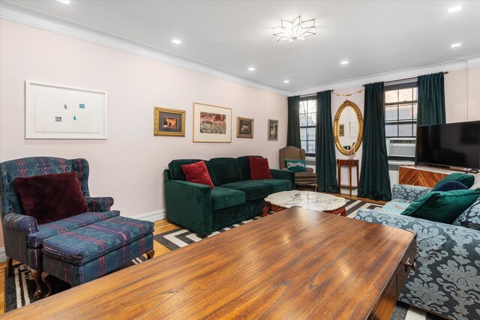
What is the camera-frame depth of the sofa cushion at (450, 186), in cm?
213.1
